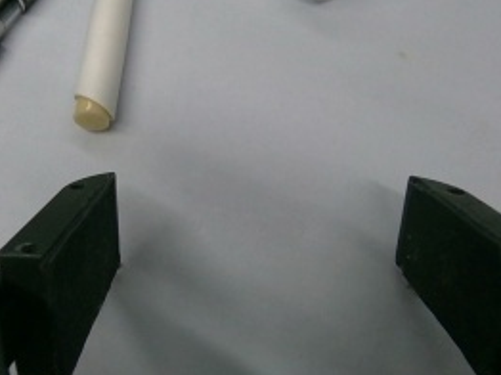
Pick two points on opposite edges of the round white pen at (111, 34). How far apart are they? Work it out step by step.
Actual span ≈ 1.2 cm
Endpoints: (88, 30), (126, 37)
Span in pixels = sqrt((126 - 88)^2 + (37 - 30)^2) = 39 px
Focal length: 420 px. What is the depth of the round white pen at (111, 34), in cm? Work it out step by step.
Distance = focal length * actual span / span in pixels = 420 * 1.2 / 39 = 12.9 cm
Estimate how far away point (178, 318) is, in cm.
10.1
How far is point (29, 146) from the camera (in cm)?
12.4
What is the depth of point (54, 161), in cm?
12.2
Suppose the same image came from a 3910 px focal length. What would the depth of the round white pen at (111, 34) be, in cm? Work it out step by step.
Distance = focal length * actual span / span in pixels = 3910 * 1.2 / 39 = 120.3 cm
